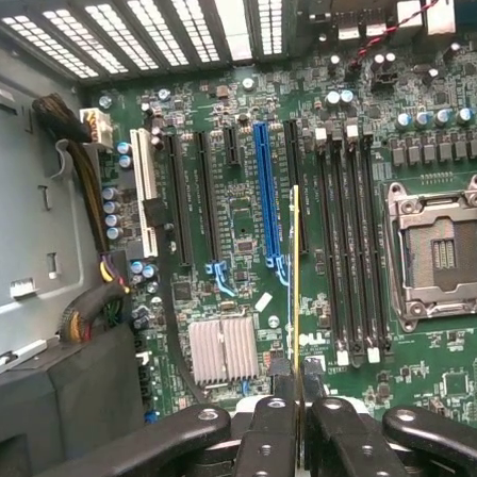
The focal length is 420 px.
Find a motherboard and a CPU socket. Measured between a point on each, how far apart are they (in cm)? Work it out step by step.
Motherboard: pixel (394, 140), depth ≈ 28.4 cm
CPU socket: pixel (444, 235), depth ≈ 28.4 cm
Difference across the image ≈ 7.3 cm
Depth difference = 28.4 - 28.4 = 0.0 cm
Straight-line distance = √(difference across the image² + depth difference²) = √(7.3² + 0.0²) = 7.3 cm
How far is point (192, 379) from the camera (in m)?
0.292
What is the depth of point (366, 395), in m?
0.293
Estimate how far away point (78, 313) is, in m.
0.227
